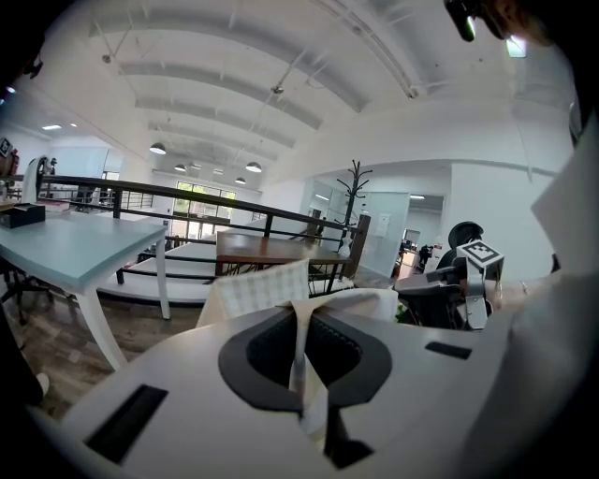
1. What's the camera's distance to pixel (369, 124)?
Around 2.31 m
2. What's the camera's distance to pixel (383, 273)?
Around 3.62 m
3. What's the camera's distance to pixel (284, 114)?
Around 2.85 m
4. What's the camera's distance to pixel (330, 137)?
Around 3.20 m
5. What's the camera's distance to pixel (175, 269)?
Around 1.09 m
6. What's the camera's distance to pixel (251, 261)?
Around 0.67 m
